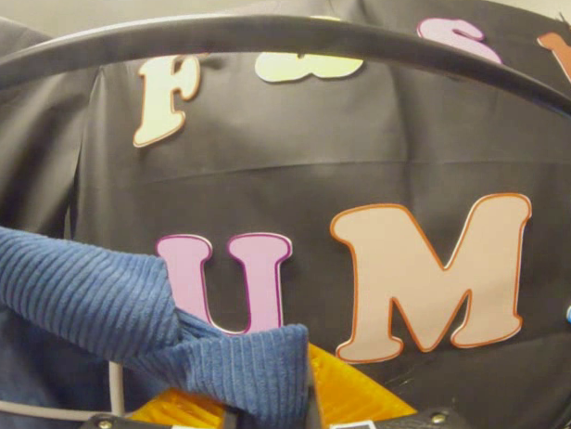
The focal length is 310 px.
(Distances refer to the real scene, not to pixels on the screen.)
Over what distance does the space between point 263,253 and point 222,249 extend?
0.088 meters

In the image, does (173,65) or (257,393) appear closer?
(257,393)

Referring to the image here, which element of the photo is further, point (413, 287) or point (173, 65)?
point (173, 65)

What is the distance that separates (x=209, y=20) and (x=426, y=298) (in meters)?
0.484

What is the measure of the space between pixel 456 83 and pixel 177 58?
2.282 ft

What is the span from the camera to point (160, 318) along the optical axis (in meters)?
0.104

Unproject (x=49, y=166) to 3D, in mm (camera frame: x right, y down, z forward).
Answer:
(-642, -157, 611)

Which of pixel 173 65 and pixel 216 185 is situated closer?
pixel 216 185

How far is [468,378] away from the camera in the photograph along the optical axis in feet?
1.241

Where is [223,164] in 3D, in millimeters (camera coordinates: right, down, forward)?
(-121, -112, 568)

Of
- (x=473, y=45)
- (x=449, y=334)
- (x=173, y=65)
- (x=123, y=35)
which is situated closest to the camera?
(x=123, y=35)

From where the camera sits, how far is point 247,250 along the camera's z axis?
52.7 cm

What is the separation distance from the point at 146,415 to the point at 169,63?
86.9 centimetres

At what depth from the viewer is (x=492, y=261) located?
392 mm

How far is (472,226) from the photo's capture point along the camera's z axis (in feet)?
1.341

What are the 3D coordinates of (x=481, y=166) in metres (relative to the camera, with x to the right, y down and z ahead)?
(0.342, -0.096, 0.427)

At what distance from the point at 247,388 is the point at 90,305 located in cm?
7.0

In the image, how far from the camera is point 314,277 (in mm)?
483

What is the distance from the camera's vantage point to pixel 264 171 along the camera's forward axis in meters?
0.538

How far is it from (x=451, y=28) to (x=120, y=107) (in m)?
0.927

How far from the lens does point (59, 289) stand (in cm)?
8.7

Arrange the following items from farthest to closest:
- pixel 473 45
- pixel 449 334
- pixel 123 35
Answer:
pixel 473 45
pixel 449 334
pixel 123 35

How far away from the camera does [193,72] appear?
63.8cm
